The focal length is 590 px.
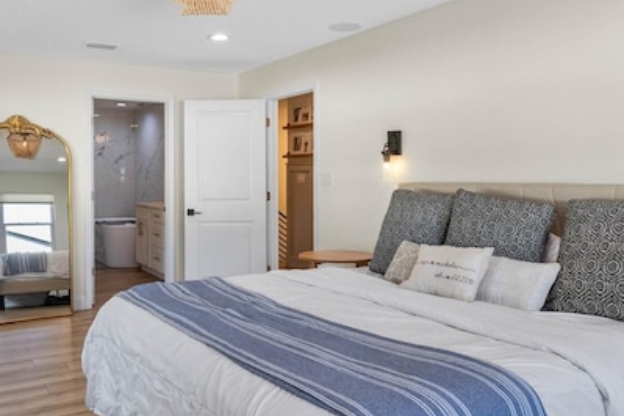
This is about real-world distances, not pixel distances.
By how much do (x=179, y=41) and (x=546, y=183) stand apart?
300 centimetres

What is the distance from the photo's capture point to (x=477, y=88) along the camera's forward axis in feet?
11.8

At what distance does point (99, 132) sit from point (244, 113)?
362cm

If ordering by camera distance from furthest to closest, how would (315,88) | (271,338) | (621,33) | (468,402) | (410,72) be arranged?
(315,88), (410,72), (621,33), (271,338), (468,402)

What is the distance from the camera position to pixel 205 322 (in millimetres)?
2297

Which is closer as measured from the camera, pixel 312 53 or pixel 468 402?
pixel 468 402

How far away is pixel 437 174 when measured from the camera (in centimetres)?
389

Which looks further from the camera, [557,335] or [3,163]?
[3,163]

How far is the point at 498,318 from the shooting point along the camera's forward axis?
2428mm

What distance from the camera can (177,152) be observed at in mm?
5970

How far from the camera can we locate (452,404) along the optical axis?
5.11 feet

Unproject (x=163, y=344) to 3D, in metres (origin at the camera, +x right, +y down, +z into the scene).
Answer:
(-0.55, 0.50, 2.20)

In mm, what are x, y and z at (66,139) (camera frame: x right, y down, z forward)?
(-2274, -630, 5355)

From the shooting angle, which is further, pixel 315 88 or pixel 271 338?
pixel 315 88

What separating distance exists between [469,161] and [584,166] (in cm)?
74

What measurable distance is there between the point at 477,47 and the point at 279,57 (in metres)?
2.24

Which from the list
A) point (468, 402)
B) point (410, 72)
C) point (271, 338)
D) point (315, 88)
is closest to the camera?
point (468, 402)

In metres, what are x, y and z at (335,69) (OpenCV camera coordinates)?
(0.19, -1.12, 4.76)

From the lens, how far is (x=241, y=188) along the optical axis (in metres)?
5.77

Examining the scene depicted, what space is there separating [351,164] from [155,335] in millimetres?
2650

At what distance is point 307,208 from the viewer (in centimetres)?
627

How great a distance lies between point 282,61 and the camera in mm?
5429

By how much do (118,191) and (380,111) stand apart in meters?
5.52
